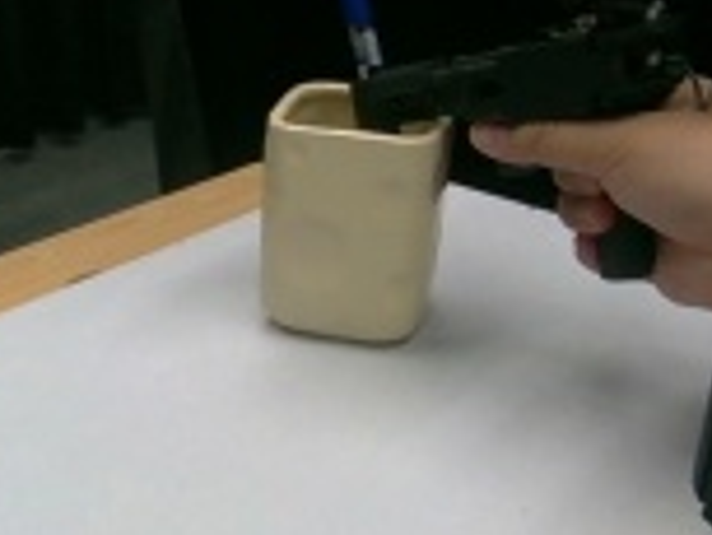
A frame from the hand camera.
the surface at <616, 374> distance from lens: 0.497 m.
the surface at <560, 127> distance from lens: 0.439 m.
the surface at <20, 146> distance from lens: 2.517 m.
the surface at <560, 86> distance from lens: 0.429 m.
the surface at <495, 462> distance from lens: 0.424 m.
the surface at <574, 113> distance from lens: 0.434 m.
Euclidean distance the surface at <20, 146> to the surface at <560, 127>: 2.294 m.
